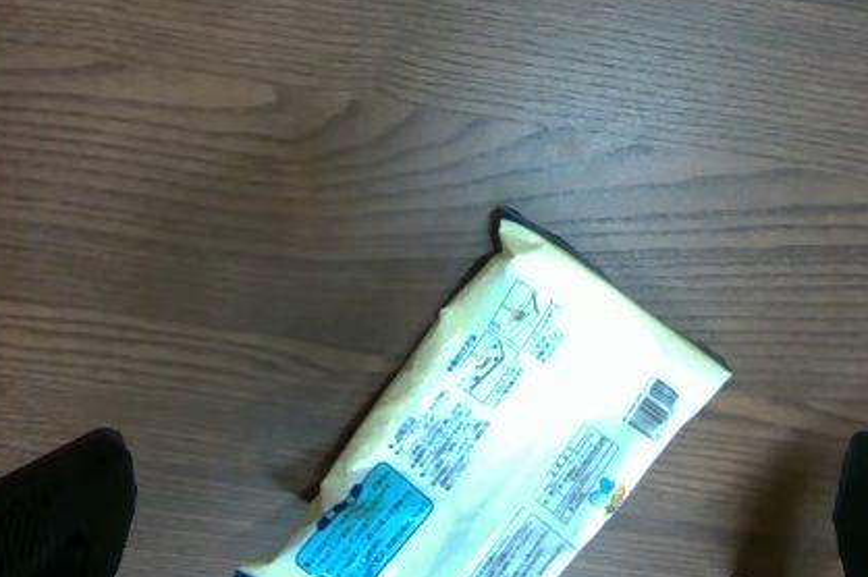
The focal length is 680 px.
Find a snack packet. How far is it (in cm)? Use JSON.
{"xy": [547, 391], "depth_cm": 31.8}
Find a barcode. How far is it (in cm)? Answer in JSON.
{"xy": [653, 411], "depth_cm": 30.9}
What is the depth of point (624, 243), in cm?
34.5
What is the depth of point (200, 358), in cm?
33.7
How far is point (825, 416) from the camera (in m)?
0.36
